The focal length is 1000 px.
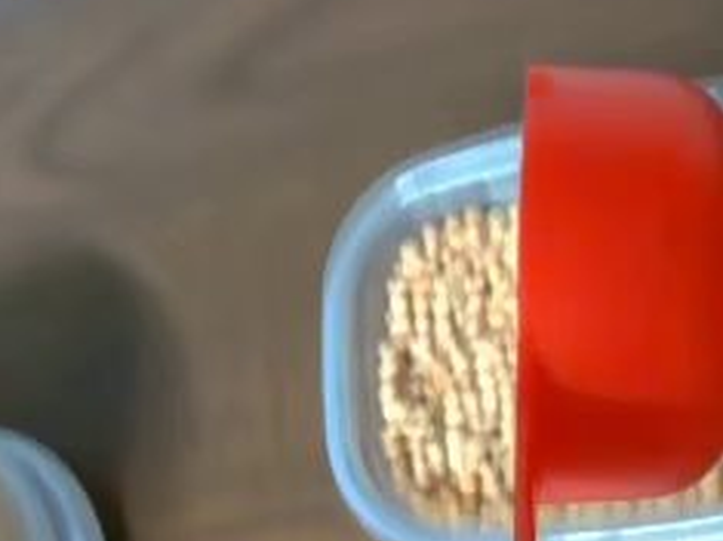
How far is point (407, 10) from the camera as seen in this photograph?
1.351ft

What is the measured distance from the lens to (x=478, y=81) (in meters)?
0.384

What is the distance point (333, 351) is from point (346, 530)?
9.3 centimetres

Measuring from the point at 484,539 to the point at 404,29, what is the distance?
8.98 inches

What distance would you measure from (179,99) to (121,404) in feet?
0.443

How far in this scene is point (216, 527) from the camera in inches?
14.96

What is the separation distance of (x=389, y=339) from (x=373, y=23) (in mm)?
171

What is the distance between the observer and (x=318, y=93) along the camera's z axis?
421 mm

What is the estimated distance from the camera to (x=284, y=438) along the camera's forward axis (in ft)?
1.238

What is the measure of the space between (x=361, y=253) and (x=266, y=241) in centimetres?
11.9

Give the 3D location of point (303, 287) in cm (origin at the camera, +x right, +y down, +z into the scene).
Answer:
(-2.1, 0.7, 39.5)

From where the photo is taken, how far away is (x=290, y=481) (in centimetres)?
37.0

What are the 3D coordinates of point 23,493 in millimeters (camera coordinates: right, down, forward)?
(-123, 83, 386)

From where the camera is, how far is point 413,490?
27.7 centimetres

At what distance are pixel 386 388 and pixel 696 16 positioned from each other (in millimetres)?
176

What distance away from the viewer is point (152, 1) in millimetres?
487

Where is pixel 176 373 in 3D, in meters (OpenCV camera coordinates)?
(-0.071, 0.042, 0.413)

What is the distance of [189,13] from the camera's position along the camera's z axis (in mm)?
473
